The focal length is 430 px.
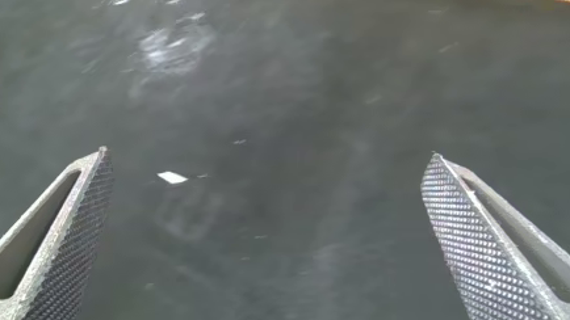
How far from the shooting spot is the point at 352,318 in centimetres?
29.9

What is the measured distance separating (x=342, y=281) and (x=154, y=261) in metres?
0.151

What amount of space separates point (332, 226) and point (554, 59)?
0.707 ft

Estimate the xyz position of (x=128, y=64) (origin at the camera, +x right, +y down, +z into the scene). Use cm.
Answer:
(-16.3, -9.8, 43.2)

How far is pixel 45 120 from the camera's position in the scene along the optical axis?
1.374 feet

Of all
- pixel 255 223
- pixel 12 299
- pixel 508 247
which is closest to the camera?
pixel 12 299

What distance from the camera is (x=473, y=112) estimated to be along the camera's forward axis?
351mm

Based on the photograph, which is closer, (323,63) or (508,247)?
(508,247)

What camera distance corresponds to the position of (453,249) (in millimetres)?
122

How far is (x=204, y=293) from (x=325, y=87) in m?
0.202

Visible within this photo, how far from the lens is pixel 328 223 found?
331mm

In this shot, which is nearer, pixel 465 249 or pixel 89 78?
pixel 465 249

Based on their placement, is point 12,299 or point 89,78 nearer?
point 12,299

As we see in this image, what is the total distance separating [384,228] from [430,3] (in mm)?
212

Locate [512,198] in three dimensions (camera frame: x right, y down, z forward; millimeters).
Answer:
(159, 28, 317)

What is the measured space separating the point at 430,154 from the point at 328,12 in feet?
0.556

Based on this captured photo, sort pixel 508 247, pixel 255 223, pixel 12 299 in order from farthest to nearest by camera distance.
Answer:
pixel 255 223 → pixel 508 247 → pixel 12 299

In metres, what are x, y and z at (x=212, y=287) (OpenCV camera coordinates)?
(-0.057, 0.100, 0.323)

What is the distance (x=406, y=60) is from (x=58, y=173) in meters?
0.334

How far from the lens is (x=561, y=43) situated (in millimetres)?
364

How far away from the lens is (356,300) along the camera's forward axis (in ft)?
0.995

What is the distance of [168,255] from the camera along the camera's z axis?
339mm

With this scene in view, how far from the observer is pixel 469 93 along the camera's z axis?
0.358 metres
